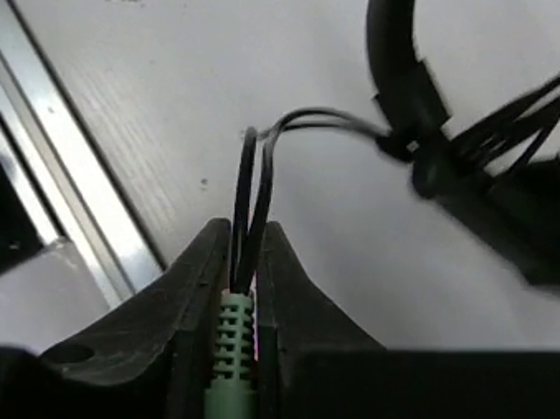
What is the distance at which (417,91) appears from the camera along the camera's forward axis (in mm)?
235

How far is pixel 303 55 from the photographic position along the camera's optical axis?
446mm

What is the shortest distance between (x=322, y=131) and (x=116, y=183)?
13.9 centimetres

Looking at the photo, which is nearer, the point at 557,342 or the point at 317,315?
the point at 317,315

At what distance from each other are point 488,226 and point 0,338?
0.877ft

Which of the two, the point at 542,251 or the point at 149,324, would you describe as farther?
the point at 542,251

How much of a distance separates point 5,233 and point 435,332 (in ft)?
0.869

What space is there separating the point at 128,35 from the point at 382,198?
0.661 feet

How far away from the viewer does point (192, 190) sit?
16.03 inches

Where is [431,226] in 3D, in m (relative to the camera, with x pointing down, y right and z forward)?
(0.011, 0.099, 0.430)

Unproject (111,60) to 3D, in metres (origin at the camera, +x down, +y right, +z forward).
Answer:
(-0.099, -0.111, 0.419)

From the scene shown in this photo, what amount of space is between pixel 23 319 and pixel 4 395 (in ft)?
1.180

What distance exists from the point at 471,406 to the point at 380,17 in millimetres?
227

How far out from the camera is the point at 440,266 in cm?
42.4

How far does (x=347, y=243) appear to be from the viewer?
417 millimetres

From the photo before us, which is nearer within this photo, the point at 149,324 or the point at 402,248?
the point at 149,324

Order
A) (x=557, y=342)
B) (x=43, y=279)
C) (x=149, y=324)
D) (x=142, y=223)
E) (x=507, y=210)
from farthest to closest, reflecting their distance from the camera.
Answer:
(x=557, y=342), (x=142, y=223), (x=43, y=279), (x=507, y=210), (x=149, y=324)

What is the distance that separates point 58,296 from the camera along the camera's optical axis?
37.1 cm

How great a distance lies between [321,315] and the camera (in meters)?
0.091

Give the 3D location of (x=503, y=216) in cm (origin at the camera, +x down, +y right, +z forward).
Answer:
(0.2, 7.9, 23.3)

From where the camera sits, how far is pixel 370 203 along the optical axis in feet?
1.399

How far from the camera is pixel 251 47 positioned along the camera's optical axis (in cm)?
44.0

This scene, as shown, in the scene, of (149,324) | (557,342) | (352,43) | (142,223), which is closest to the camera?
(149,324)
